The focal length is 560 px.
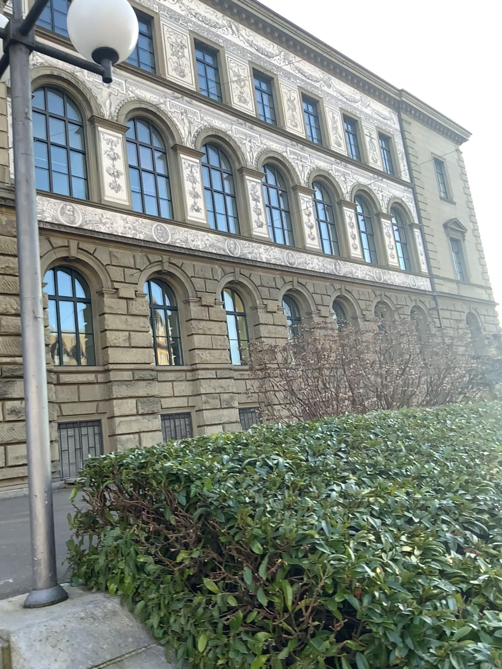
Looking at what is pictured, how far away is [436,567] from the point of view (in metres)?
1.98

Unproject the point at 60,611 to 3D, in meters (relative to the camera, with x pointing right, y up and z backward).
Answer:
(-0.87, -1.31, -2.56)

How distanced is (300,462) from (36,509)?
135 centimetres

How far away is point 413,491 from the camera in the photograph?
8.27 ft

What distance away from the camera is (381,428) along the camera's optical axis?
335 centimetres

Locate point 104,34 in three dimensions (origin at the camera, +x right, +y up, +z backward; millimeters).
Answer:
(-977, 1974, -3744)

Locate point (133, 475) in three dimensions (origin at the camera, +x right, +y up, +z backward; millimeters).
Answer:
(-587, -748, -2805)

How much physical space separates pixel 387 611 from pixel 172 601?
1005mm

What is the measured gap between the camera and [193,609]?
2.28m

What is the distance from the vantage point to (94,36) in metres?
3.74

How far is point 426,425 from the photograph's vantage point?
349cm

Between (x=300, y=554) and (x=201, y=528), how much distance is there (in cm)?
50

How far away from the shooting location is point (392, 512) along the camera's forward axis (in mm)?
2311

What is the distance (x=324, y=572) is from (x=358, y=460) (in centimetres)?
89

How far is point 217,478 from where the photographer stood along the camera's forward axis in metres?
2.42

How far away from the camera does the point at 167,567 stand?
97.3 inches

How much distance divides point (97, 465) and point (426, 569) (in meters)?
1.89
